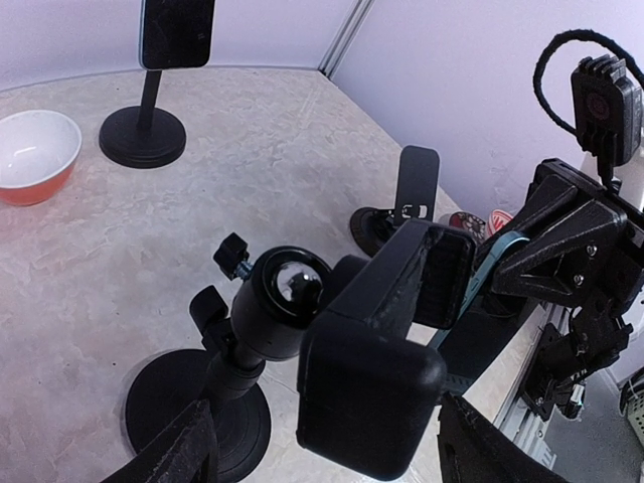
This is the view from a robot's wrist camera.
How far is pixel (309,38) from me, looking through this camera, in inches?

27.9 in.

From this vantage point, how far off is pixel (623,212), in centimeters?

14.5 cm.

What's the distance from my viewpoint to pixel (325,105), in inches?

25.7 in.

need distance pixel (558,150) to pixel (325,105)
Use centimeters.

45.2 cm.

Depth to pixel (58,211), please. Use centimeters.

28.3 cm.

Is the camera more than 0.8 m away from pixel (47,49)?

No.

